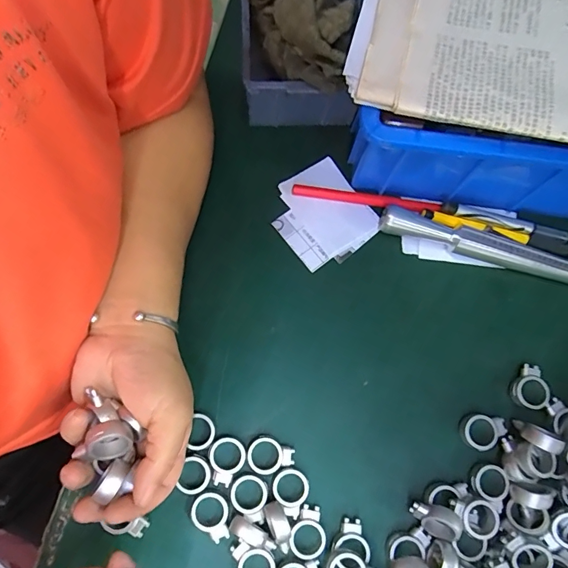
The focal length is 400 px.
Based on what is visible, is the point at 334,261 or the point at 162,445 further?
the point at 334,261

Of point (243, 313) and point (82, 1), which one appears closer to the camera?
point (82, 1)

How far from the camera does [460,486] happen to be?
28.2cm

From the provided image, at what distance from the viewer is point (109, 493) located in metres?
0.220

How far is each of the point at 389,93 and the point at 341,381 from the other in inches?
7.91

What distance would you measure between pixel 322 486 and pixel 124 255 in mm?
214

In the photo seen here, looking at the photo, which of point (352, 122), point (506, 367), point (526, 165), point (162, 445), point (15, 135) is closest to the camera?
point (15, 135)

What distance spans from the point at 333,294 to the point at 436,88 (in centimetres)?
15.3

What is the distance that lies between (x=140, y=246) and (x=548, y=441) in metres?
0.306

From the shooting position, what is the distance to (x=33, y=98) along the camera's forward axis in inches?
6.47

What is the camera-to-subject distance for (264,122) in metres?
0.357

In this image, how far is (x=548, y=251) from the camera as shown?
1.103 ft

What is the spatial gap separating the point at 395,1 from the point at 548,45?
4.00 inches

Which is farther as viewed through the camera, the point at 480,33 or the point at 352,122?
the point at 352,122

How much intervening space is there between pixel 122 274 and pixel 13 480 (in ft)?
0.855

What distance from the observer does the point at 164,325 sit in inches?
9.84

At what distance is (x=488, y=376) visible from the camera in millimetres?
317

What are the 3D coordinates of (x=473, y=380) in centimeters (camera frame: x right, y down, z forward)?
(15.0, 7.8, 31.6)

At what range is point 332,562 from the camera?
0.254 metres

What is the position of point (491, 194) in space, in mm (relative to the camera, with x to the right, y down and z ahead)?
(166, -69, 337)

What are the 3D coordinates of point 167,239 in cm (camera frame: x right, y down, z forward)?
(-7.9, -2.8, 27.3)

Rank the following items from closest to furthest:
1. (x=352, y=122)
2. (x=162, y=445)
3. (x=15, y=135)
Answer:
(x=15, y=135), (x=162, y=445), (x=352, y=122)

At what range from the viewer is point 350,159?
0.358 m
